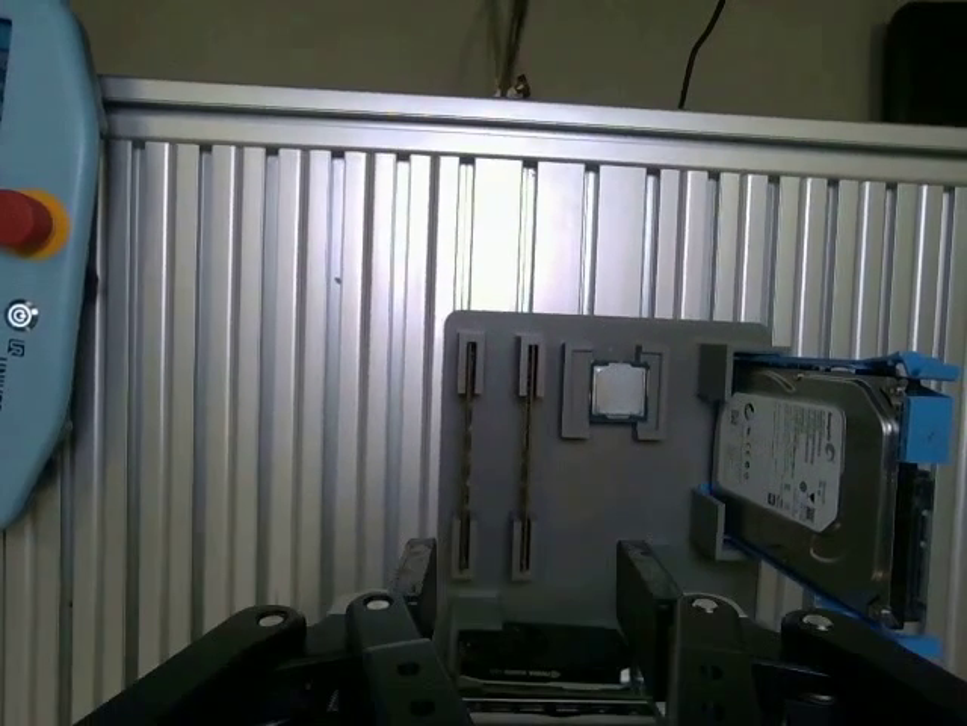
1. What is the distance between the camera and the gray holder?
37.4 cm
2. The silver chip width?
3.3 cm
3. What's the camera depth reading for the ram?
36.5 cm
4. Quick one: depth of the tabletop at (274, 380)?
36.7 cm
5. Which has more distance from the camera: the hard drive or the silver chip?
the silver chip
